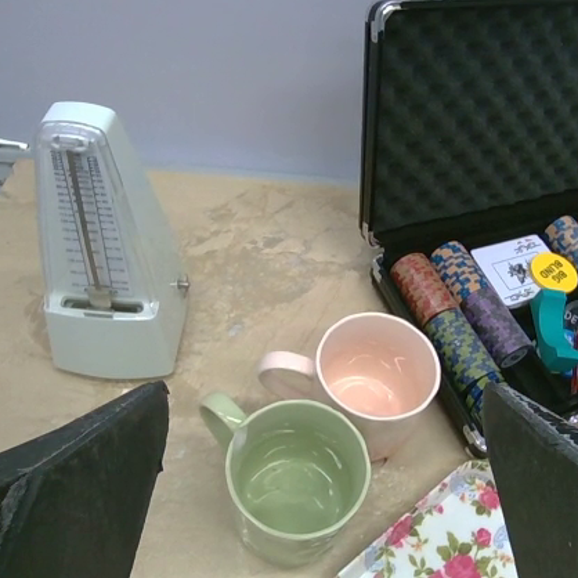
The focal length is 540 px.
### Which direction, right or left, in the image should the white metronome be carried to place it onto the pink cup?
Right.

### Moving the white metronome away from the photo's centre by pushing: which side is the pusher on, left or right?
Right.

